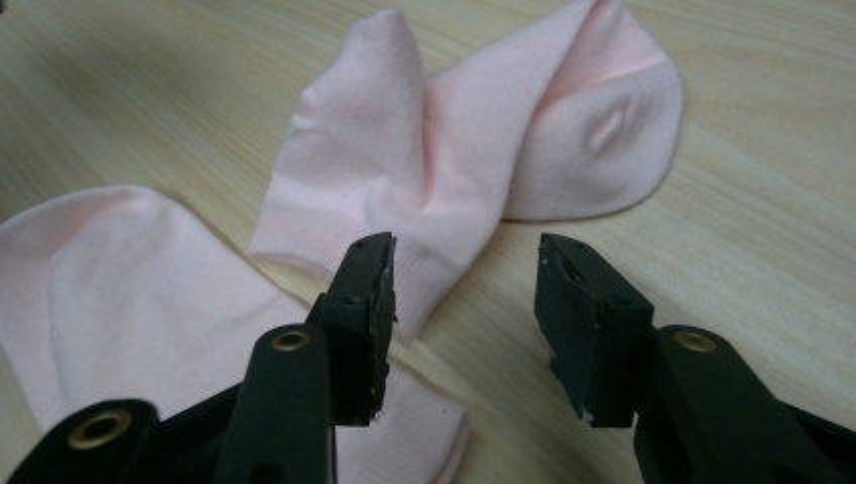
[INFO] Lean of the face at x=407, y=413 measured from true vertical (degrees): 79
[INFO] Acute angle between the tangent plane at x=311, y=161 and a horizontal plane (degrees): 55
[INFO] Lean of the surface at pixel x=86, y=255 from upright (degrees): 71
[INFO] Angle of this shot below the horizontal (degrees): 65
